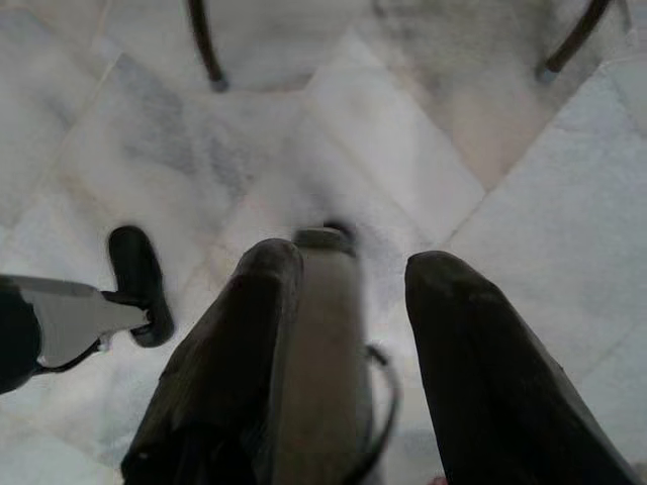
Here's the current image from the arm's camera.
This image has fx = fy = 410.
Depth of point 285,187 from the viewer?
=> ~24.4 in
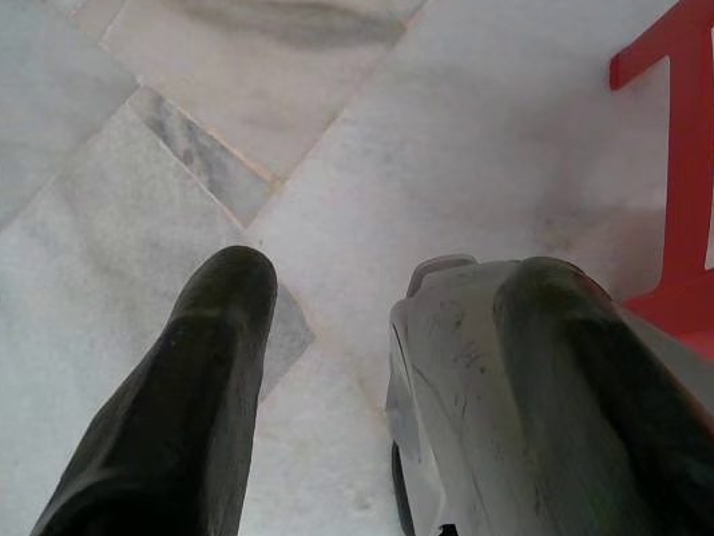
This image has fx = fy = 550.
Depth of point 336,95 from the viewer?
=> ~22.5 in
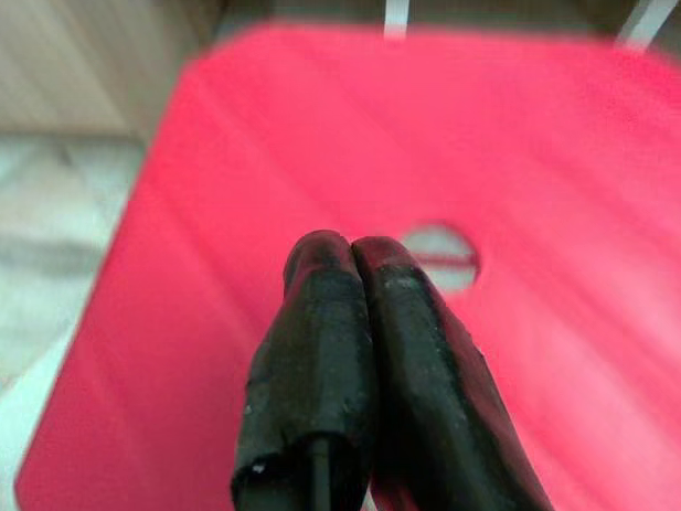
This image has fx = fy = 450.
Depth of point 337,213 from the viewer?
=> ~6.9 in
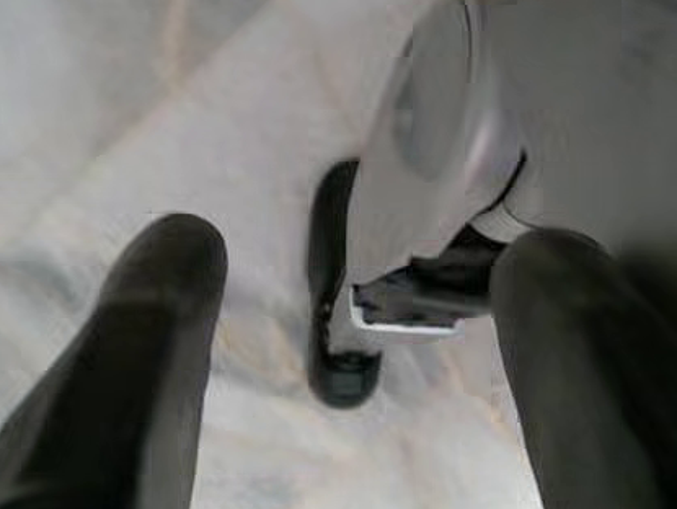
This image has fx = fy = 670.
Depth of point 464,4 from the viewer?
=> ~7.7 in
